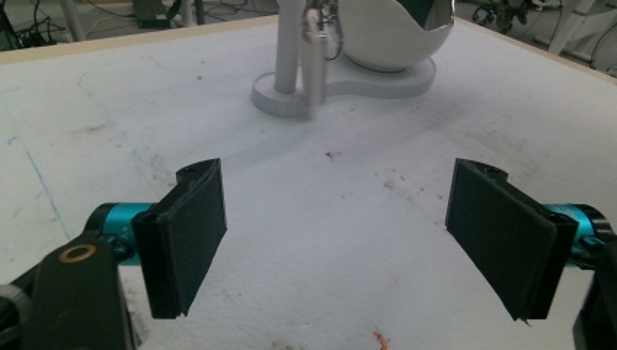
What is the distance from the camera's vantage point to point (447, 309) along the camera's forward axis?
0.17 m

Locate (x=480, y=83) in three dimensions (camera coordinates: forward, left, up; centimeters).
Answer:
(40.1, -22.0, 11.7)

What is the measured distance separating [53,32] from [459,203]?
2066mm

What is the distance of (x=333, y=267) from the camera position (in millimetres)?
179

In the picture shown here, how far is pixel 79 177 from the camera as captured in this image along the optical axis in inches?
7.85

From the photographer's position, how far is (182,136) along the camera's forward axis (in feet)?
0.80

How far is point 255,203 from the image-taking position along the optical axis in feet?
0.67

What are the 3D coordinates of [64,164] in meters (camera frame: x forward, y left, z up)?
(0.206, 0.160, 0.007)

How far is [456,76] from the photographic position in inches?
16.02

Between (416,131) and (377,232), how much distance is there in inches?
5.25

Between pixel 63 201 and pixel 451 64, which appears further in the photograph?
pixel 451 64

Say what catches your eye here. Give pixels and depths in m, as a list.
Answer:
- white bowl [393,35]: 0.292 m

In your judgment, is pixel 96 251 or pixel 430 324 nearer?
pixel 96 251

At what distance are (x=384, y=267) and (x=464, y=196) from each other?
0.323ft

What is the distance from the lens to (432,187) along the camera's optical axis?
0.24 metres

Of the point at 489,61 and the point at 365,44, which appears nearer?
the point at 365,44

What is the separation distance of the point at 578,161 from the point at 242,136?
315 millimetres

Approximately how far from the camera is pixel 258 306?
15.7 centimetres
